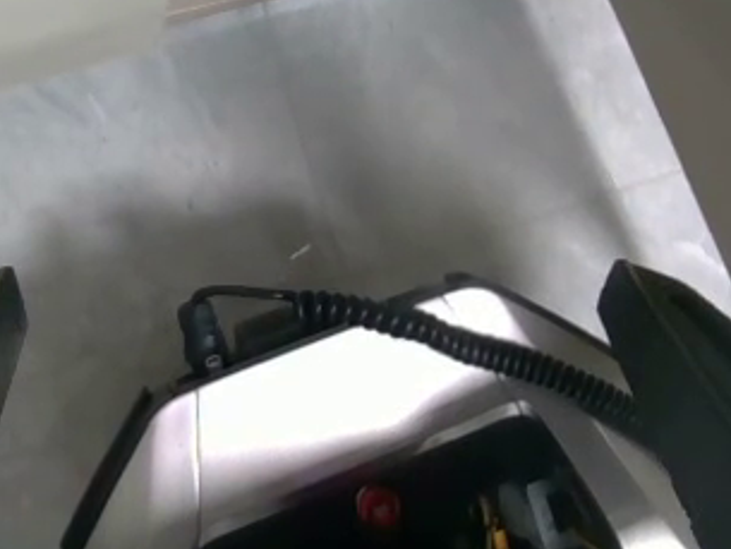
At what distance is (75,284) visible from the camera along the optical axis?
2.134 feet

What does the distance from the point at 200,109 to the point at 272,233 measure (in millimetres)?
127

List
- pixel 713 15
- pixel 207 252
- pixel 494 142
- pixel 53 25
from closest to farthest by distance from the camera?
pixel 53 25 < pixel 713 15 < pixel 207 252 < pixel 494 142

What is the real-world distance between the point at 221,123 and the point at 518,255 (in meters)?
0.317

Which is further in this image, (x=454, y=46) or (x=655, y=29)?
(x=454, y=46)

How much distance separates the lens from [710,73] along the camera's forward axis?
0.637 m

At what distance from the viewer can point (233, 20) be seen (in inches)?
27.29

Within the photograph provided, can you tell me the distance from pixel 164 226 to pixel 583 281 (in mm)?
424

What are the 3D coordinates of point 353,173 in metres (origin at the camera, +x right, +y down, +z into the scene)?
(-0.015, -0.091, 0.737)

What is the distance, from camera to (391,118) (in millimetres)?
748

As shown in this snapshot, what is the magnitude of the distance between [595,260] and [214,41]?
0.433 metres

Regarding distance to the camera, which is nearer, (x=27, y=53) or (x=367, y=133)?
(x=27, y=53)

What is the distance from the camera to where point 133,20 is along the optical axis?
1.561ft

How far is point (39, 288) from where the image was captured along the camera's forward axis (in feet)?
2.095

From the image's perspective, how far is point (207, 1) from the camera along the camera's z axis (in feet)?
1.835

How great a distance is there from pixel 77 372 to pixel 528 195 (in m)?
0.462

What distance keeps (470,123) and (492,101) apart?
30 mm

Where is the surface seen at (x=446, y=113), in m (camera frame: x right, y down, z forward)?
(0.072, -0.149, 0.766)

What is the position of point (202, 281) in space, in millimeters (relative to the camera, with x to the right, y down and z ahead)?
(-148, 8, 690)

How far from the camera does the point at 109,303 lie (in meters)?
0.661

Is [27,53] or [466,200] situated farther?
[466,200]

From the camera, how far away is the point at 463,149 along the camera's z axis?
0.774m

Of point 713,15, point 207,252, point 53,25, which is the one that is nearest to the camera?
point 53,25
